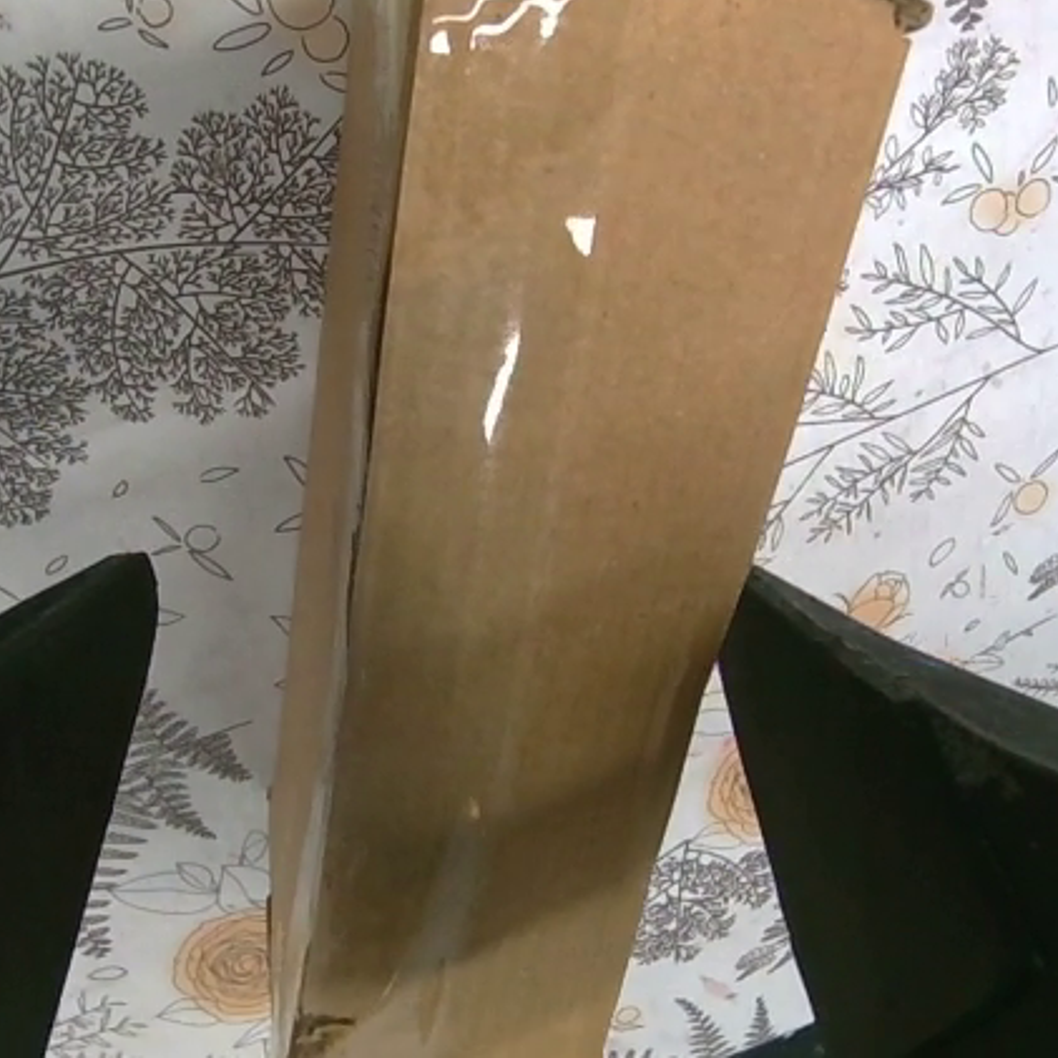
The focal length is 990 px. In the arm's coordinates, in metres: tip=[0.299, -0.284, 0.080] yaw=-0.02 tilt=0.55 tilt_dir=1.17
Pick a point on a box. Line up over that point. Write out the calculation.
Box: pixel (616, 114)
Going straight down, the gripper lands at: (433, 583)
Offset right in the picture ≈ 0.009 m
Offset up in the picture ≈ 0.067 m
Picture right, in the arm's axes = (cos(yaw), sin(yaw)) = (cos(-0.02), sin(-0.02)) = (1.000, -0.020)
Picture up, in the arm's axes = (-sin(yaw), cos(yaw)) = (0.020, 1.000)
Move = offset right × picture right + offset up × picture up = 0.009 × (1.000, -0.020) + 0.067 × (0.020, 1.000) = (0.010, 0.067) m
Goal = tip + move = (0.299, -0.284) + (0.010, 0.067) = (0.309, -0.217) m
Distance to move = √(0.010² + 0.067²) = 0.068 m
Lined up before moving (within 0.02 m)? 0.068 ≥ 0.02, so no
